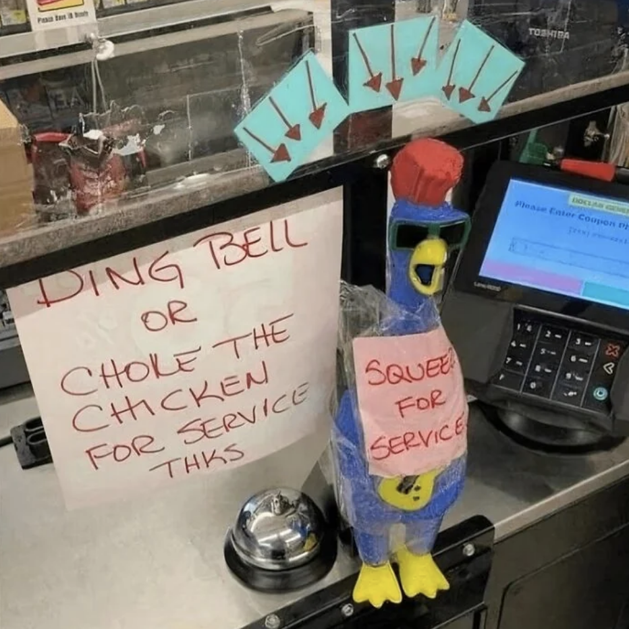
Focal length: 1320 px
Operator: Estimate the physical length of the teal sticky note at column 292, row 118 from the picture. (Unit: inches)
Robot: I'd guess 3.2in.
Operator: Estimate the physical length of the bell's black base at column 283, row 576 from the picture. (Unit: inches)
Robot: I'd guess 3.3in.
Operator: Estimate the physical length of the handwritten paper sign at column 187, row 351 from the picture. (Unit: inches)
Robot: I'd guess 10.3in.
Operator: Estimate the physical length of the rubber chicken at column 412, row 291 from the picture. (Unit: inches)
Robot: I'd guess 14.3in.
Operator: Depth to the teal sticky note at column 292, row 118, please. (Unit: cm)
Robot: About 96.1cm.
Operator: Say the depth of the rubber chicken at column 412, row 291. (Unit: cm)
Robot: Around 100.0cm.
